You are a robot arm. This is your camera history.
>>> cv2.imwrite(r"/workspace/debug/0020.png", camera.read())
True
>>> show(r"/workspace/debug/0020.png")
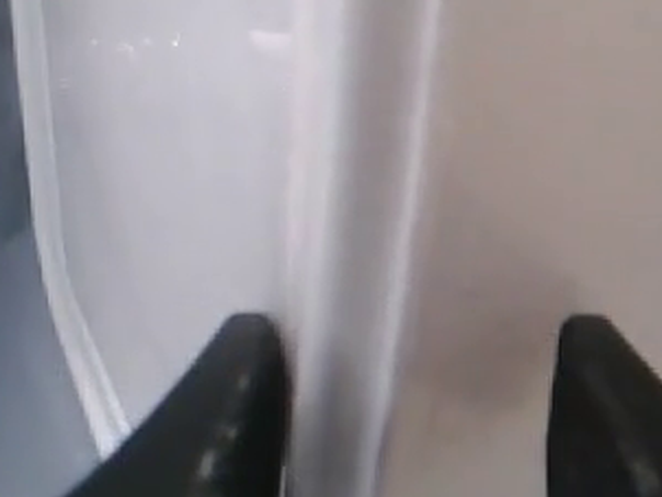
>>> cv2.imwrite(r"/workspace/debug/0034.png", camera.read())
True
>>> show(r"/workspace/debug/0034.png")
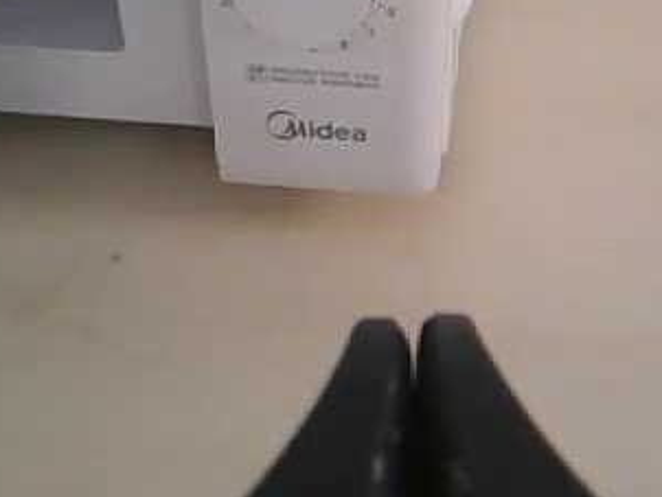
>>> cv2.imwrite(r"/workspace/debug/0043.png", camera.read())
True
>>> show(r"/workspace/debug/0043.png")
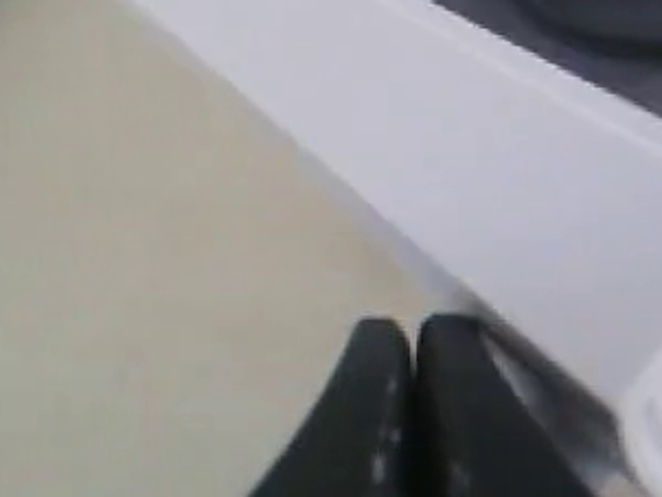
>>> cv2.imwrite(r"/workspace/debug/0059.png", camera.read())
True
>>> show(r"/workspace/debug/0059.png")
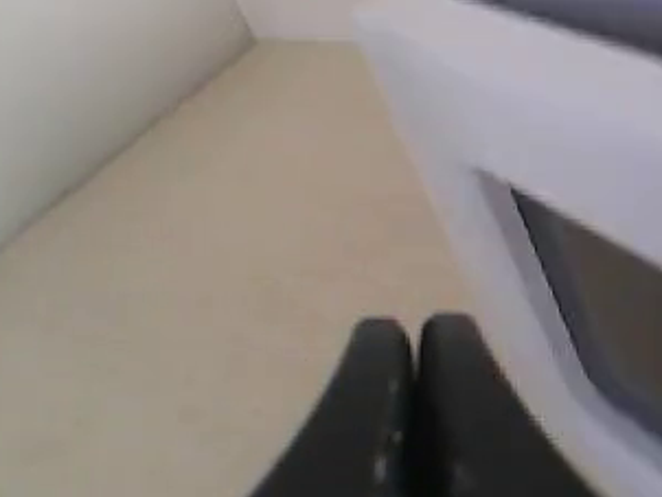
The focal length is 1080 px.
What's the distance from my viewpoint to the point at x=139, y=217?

919 millimetres.

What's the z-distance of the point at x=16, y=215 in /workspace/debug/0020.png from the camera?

366 millimetres.

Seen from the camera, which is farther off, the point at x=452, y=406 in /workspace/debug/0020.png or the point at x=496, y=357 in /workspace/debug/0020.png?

The point at x=496, y=357 in /workspace/debug/0020.png.

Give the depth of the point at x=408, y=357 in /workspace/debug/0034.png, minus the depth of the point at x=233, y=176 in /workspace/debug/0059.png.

-799 millimetres.

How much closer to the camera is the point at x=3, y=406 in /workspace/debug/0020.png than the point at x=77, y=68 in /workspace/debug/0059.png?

639 millimetres.

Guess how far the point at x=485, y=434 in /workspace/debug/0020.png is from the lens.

92 millimetres.

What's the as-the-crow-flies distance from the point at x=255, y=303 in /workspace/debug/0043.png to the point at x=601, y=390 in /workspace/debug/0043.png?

448 millimetres.

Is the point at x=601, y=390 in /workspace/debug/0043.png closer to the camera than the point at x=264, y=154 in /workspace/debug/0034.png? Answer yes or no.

Yes.

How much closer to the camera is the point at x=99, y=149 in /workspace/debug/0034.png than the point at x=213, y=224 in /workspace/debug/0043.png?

142 millimetres.

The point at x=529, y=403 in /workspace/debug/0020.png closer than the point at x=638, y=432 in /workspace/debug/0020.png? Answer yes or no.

No.

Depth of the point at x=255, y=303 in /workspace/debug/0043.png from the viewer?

544 millimetres.

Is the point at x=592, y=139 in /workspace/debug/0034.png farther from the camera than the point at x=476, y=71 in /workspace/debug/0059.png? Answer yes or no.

Yes.

